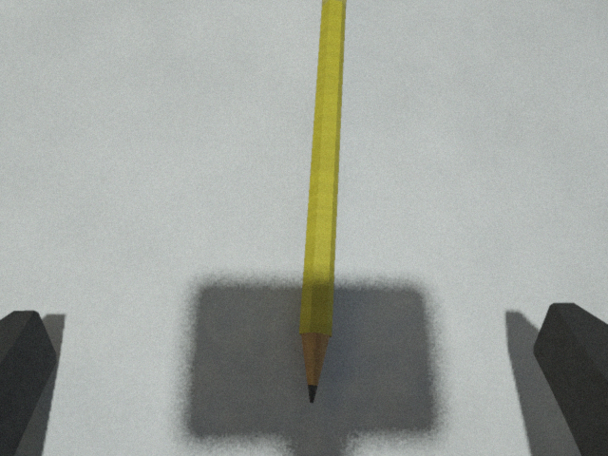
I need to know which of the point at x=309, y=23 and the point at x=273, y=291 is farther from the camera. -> point at x=309, y=23
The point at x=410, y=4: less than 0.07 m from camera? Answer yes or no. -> No.
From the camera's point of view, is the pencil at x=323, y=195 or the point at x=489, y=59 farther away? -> point at x=489, y=59
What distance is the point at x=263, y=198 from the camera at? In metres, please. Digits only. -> 0.129
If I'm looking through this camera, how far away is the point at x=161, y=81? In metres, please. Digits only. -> 0.137
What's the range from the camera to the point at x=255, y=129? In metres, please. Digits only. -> 0.136
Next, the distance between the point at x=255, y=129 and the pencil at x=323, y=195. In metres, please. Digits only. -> 0.029
